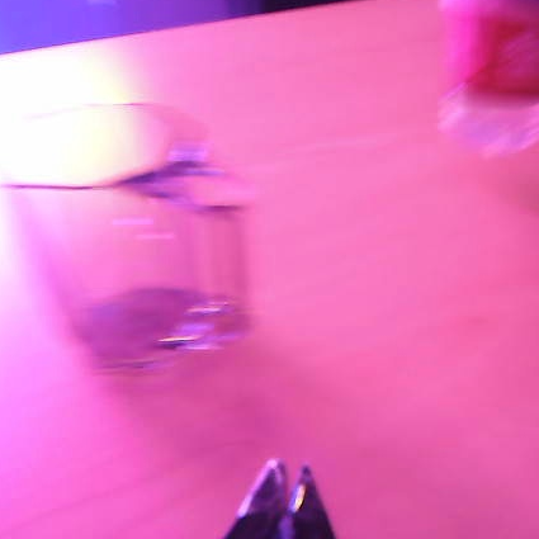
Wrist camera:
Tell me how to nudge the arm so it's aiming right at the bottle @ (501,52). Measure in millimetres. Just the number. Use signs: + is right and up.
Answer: (100, 18)
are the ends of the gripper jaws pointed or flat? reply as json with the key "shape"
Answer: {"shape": "pointed"}
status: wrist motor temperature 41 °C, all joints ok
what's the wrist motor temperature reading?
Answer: it's 41 °C
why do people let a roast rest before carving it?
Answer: resting helps the meat hold on to its juices when it's cut.
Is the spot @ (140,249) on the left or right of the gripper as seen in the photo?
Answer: left
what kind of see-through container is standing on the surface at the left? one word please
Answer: glass
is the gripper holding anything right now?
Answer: no, there's nothing between its jaws.
